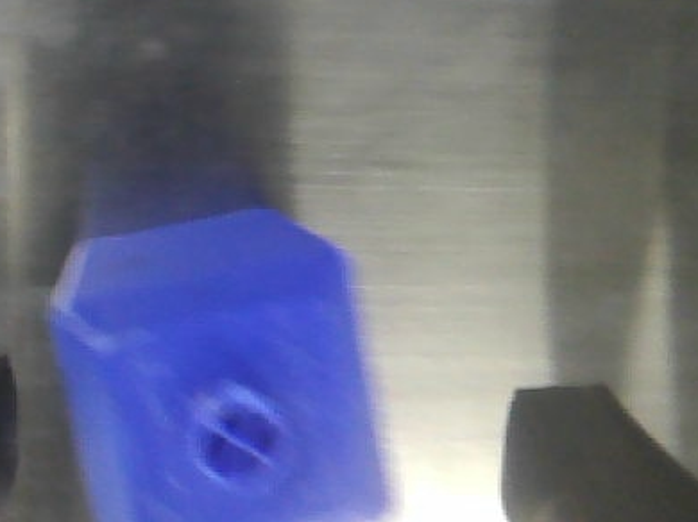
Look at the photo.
Is it more than 400 millimetres from the camera to the surface at (199, 38)?
(1) No
(2) Yes
1
Please verify whether the lens is less than 400 millimetres from the surface at (330, 183).
(1) Yes
(2) No
1
Say how far the surface at (33, 38) is from the surface at (36, 372).
(1) 68 millimetres
(2) 22 millimetres
(3) 32 millimetres
(4) 46 millimetres
1
